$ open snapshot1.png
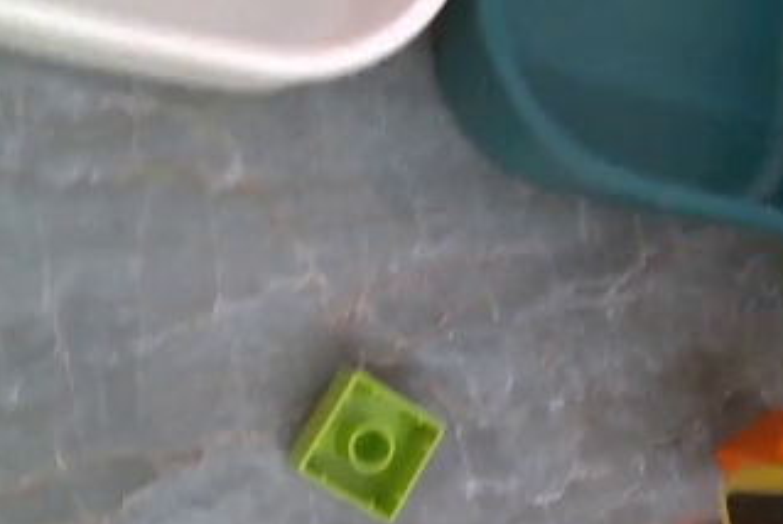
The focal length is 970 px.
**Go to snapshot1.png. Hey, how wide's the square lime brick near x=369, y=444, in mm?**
35 mm.

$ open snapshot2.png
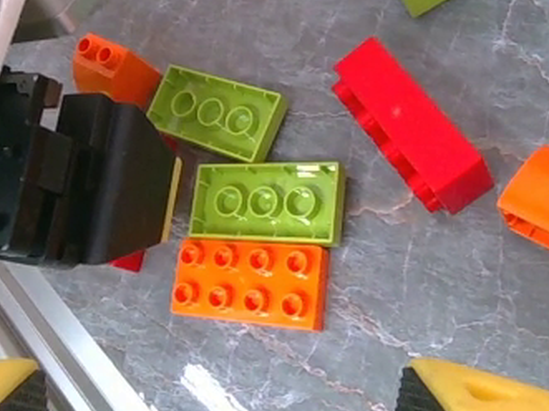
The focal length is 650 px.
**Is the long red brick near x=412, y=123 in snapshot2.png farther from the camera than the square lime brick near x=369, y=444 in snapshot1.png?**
No.

